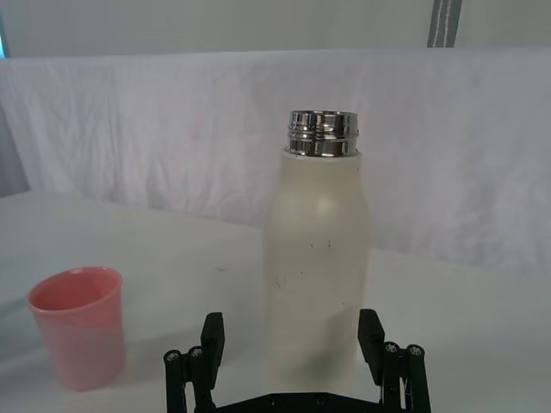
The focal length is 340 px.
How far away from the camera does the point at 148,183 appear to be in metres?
0.764

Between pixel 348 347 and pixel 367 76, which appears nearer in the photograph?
pixel 348 347

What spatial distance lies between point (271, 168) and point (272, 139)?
0.053 metres

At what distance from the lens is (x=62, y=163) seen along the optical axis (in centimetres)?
83.9

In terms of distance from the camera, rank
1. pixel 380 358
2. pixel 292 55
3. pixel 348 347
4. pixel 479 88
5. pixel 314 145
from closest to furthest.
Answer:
pixel 380 358 → pixel 314 145 → pixel 348 347 → pixel 479 88 → pixel 292 55

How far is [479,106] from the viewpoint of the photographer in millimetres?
501

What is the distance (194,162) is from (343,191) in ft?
1.859

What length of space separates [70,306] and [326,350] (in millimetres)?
230

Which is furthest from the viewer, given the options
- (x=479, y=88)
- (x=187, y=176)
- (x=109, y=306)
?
(x=187, y=176)

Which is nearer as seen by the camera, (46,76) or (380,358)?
(380,358)

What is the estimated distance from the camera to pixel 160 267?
48.8 centimetres

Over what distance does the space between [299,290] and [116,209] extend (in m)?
0.646

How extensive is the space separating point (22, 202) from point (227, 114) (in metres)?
0.522

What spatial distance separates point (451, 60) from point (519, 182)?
21.2cm

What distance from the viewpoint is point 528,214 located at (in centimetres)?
52.0

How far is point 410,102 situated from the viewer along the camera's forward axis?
1.743 feet

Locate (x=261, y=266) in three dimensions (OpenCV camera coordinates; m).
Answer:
(-0.025, 0.079, 0.495)

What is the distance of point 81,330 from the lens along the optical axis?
0.835ft

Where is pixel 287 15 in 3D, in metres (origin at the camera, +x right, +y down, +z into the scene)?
(0.022, -0.448, 0.765)

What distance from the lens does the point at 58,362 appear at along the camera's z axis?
0.265m

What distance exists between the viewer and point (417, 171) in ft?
1.823

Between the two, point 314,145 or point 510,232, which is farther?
point 510,232

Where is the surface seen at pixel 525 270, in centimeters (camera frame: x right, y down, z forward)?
(40.0, 9.5, 54.3)
